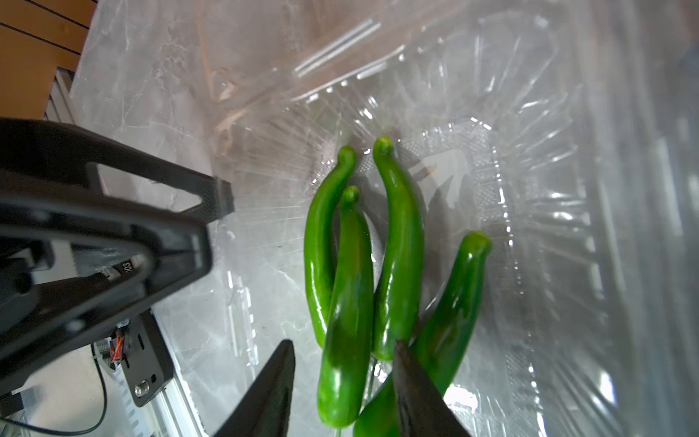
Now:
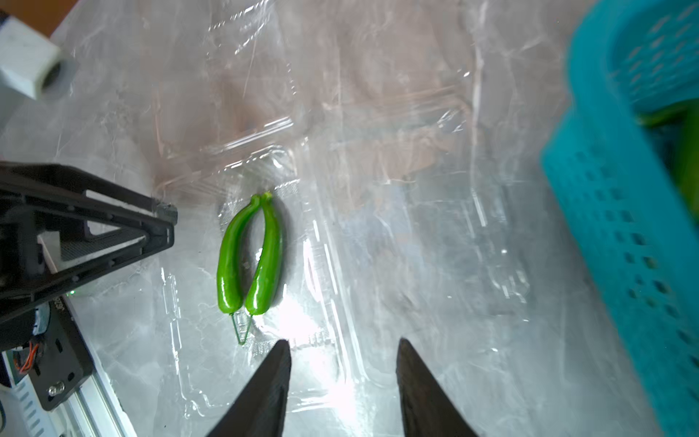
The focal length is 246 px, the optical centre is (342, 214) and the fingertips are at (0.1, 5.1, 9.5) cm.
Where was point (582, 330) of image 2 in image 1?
out of view
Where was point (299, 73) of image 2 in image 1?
out of view
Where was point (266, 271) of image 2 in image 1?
[401, 285]
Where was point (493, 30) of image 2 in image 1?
out of view
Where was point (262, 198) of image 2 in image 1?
[370, 150]
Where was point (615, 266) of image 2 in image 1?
out of view
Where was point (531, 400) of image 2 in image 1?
out of view
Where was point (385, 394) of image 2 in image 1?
out of view
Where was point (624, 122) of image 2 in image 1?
out of view
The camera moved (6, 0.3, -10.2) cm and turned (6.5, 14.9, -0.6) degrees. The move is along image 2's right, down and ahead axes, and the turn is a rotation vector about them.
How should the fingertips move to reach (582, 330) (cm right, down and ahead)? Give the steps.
Match in image 1: out of view, so can't triangulate
Depth by eye ≈ 17.7 cm
Right of the camera ≈ 17.4 cm
Down from the camera ≈ 7.9 cm
Offset = (right, down, depth) − fingertips = (17.4, 7.9, 17.7) − (0.1, 5.1, 9.5) = (17.3, 2.8, 8.2) cm
Between the fingers? no
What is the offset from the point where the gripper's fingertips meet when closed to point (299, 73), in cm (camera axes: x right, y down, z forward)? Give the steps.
Match in image 1: out of view, so can't triangulate
Depth by eye ≈ 24.1 cm
Right of the camera ≈ -4.2 cm
Down from the camera ≈ -12.9 cm
Offset = (right, down, depth) − fingertips = (-4.2, -12.9, 24.1) − (0.1, 5.1, 9.5) = (-4.3, -18.0, 14.6) cm
Between the fingers? no
